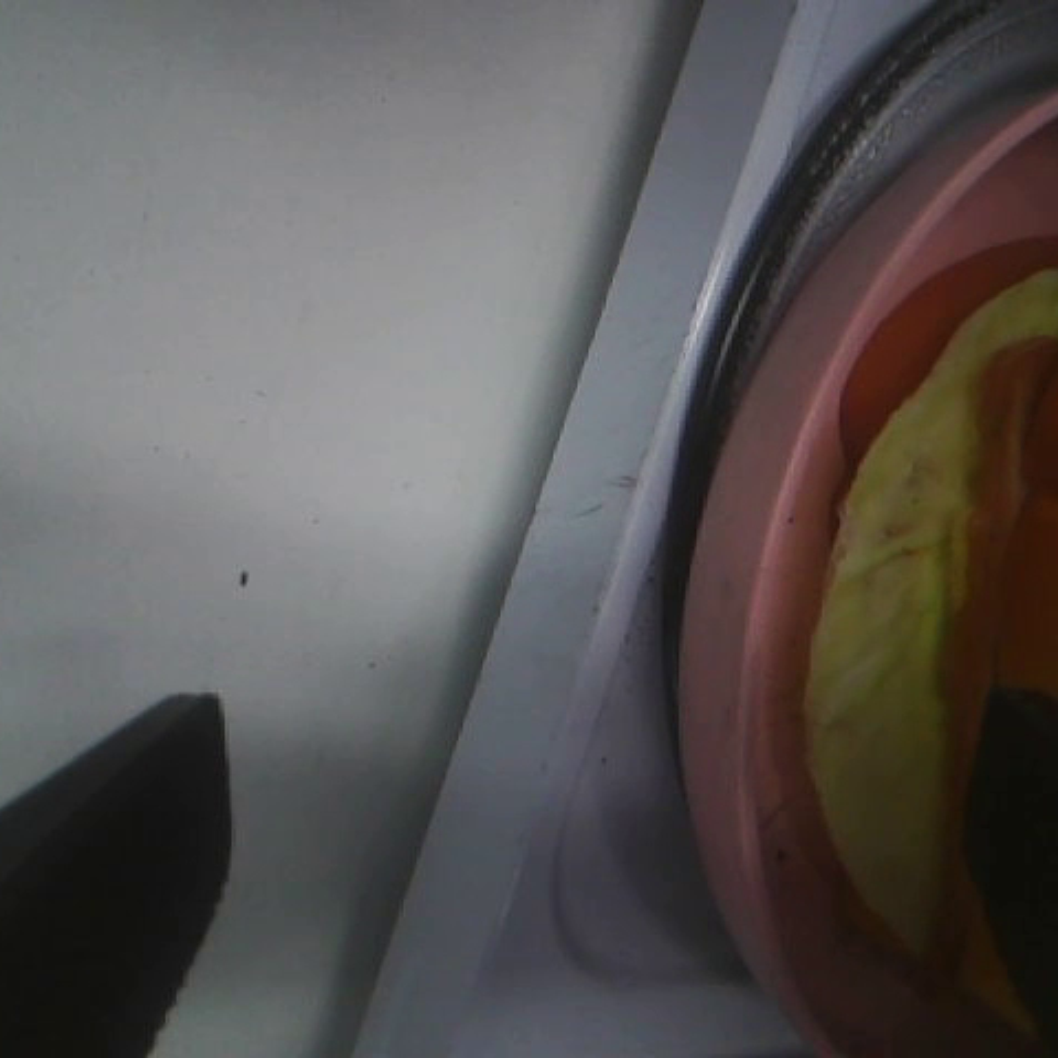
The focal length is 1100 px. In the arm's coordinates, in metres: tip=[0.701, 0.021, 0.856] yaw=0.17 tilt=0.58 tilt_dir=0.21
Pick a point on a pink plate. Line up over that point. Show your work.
Pink plate: pixel (746, 664)
Spot straight below the gripper: (273, 485)
Gap right in the picture ≈ 0.044 m
Gap up in the picture ≈ -0.012 m
Picture right, in the arm's axes = (cos(yaw), sin(yaw)) = (cos(0.17), sin(0.17)) = (0.986, 0.169)
Picture up, in the arm's axes = (-sin(yaw), cos(yaw)) = (-0.169, 0.986)
Move = gap right × picture right + gap up × picture up = 0.044 × (0.986, 0.169) + (-0.012) × (-0.169, 0.986) = (0.045, -0.004) m
Target = tip + move = (0.701, 0.021) + (0.045, -0.004) = (0.746, 0.017) m
Length of the move = √(0.045² + (-0.004)²) = 0.045 m
Lined up before moving (within 0.02 m)? 0.045 ≥ 0.02, so no
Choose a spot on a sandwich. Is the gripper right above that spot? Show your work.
Sandwich: pixel (999, 574)
Spot straight below the gripper: (273, 485)
Gap right in the picture ≈ 0.101 m
Gap up in the picture ≈ -0.009 m
Picture right, in the arm's axes = (cos(yaw), sin(yaw)) = (cos(0.17), sin(0.17)) = (0.986, 0.169)
Picture up, in the arm's axes = (-sin(yaw), cos(yaw)) = (-0.169, 0.986)
Move = gap right × picture right + gap up × picture up = 0.101 × (0.986, 0.169) + (-0.009) × (-0.169, 0.986) = (0.101, 0.008) m
Target = tip + move = (0.701, 0.021) + (0.101, 0.008) = (0.802, 0.029) m
Length of the move = √(0.101² + 0.008²) = 0.101 m
Lined up (within 0.02 m)? 0.101 ≥ 0.02, so no
